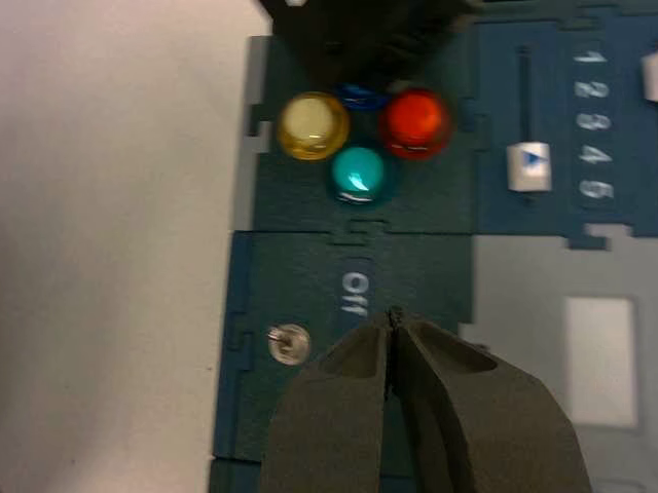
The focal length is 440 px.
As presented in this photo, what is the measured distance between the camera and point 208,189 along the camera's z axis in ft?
1.00

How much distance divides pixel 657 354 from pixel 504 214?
79mm

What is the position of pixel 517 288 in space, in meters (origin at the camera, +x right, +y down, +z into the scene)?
(0.076, 0.017, 0.171)

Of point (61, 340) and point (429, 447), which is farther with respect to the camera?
point (61, 340)

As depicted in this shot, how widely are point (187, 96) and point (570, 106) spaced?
0.827 feet

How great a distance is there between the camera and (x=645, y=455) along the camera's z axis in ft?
0.50

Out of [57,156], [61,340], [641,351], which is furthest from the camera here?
[57,156]

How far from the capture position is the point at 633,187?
16.6 cm

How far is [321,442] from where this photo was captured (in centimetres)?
7.0

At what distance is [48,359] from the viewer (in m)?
0.31

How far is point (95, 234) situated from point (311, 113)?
205 millimetres

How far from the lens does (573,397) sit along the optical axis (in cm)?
16.1

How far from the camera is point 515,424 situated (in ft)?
0.23

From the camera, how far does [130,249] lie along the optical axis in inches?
12.19

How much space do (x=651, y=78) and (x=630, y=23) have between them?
30 millimetres

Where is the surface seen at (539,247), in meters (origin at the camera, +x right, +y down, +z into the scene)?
(0.086, 0.000, 0.171)

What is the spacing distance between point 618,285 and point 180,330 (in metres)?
0.25

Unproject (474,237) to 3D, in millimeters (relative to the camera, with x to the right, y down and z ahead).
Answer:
(61, -4, 178)

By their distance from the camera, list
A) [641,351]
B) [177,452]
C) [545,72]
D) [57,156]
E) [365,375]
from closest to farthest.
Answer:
[365,375], [641,351], [545,72], [177,452], [57,156]

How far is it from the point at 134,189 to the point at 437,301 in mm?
236

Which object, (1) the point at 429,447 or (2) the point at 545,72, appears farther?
(2) the point at 545,72

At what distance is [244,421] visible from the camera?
18.8cm

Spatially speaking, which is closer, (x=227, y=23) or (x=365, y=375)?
(x=365, y=375)
